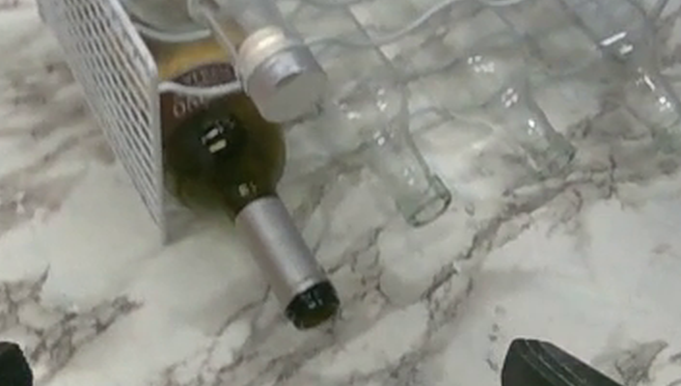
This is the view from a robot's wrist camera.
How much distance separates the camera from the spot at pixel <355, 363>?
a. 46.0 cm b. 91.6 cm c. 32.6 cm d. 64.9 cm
a
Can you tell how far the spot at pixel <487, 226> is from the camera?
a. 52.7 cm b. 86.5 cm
a
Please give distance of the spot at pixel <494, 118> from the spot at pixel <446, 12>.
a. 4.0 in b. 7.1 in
a
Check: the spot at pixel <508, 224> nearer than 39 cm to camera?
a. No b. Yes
a
